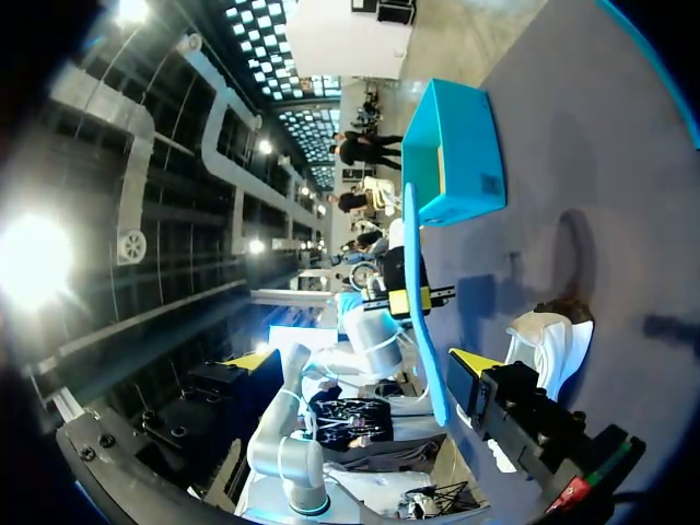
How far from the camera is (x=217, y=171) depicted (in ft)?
14.881

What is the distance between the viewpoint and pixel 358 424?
144.5 centimetres

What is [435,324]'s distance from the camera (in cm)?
80.1

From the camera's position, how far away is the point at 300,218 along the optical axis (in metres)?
7.510

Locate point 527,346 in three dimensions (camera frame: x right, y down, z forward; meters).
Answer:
(0.224, 0.107, 0.248)

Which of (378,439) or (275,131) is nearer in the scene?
(378,439)

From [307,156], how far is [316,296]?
5012 millimetres

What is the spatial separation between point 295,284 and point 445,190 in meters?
7.198

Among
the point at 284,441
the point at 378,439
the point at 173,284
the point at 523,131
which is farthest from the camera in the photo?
the point at 173,284

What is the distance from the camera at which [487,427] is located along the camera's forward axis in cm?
6.2

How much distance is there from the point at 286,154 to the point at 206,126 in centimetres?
360.4

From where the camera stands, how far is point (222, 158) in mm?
4618

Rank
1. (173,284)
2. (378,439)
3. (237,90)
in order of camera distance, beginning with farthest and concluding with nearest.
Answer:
(237,90) → (173,284) → (378,439)

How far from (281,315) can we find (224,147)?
207.91 inches

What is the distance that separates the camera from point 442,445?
79.00 inches

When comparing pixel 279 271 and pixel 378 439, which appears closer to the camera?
pixel 378 439

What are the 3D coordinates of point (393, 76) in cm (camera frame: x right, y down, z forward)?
(68.0, -475.4, 416.1)

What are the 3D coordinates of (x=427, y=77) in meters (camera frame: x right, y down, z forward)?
(0.948, -2.959, 2.534)

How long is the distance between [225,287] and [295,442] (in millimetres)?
6314

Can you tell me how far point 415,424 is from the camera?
140.9 cm

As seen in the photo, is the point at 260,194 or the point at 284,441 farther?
the point at 260,194

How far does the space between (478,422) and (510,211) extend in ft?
1.393

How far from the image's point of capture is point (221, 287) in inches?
211.93
